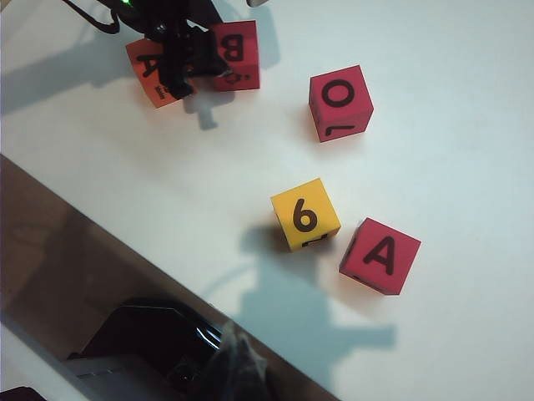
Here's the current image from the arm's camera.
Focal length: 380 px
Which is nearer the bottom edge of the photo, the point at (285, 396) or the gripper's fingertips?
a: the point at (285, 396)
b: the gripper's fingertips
a
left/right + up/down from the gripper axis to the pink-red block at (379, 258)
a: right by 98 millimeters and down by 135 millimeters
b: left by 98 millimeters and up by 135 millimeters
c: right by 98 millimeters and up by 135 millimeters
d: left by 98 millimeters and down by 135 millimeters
a
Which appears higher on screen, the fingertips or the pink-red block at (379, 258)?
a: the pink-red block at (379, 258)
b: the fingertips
a
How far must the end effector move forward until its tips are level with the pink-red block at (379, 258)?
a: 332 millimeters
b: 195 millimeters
b
